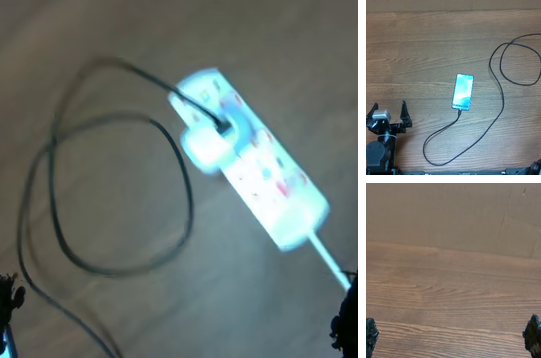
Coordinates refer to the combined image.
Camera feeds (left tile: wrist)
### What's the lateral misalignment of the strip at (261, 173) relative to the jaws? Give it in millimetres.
It comes to 80 millimetres right.

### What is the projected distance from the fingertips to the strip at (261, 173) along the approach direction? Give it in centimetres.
Close to 24.7 centimetres.

